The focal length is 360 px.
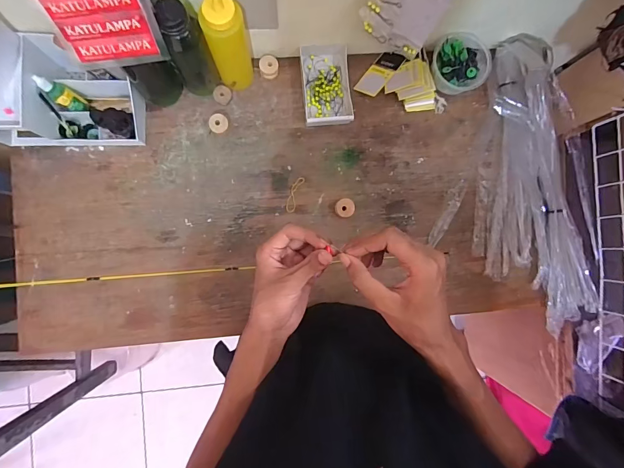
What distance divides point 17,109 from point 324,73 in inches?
19.32

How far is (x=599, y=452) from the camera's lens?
52.8cm

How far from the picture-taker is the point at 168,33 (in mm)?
474

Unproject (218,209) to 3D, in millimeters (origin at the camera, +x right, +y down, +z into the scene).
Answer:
(-166, -43, 633)

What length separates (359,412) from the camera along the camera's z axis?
1.094 feet

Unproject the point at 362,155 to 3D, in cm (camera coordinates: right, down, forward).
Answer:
(9.3, -14.6, 66.0)

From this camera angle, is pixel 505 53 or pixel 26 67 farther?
pixel 505 53

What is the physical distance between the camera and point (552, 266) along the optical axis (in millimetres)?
631

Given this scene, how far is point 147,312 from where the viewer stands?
24.58 inches

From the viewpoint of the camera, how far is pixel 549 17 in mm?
581

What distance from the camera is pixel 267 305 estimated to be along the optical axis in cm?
36.7

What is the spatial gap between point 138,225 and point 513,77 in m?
0.717

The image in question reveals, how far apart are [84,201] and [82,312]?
0.193m

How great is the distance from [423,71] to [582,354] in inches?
26.05

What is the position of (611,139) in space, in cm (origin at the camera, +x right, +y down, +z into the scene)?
(53.6, -16.8, 63.8)

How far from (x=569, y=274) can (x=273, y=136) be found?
0.572 m

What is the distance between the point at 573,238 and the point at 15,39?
95.1cm

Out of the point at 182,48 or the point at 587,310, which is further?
the point at 587,310

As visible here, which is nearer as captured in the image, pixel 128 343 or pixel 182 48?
pixel 182 48

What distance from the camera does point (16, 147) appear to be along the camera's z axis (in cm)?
61.5

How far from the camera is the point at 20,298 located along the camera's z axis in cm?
60.0

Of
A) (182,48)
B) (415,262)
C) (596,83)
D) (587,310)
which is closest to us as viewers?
(415,262)

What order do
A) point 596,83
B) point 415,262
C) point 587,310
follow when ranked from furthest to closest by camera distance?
point 596,83, point 587,310, point 415,262
